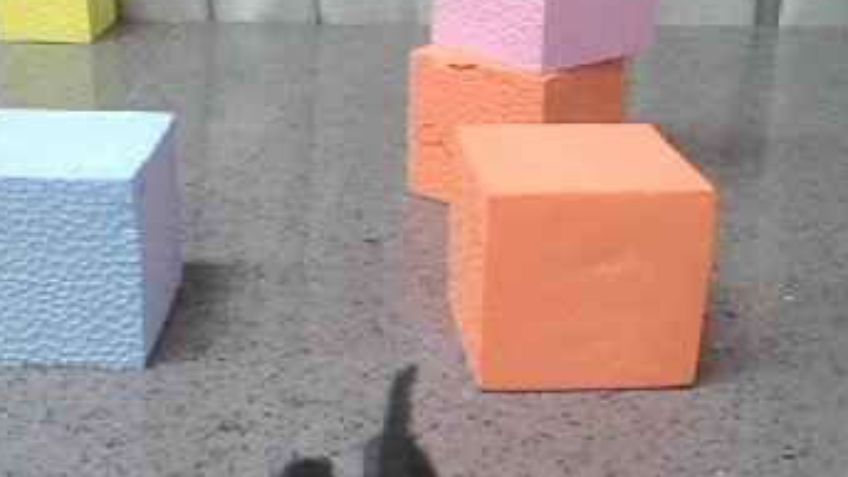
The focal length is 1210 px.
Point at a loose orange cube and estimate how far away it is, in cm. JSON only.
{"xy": [584, 255], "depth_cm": 32.9}
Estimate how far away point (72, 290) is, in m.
0.346
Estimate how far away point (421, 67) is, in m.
0.467
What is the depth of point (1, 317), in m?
0.351
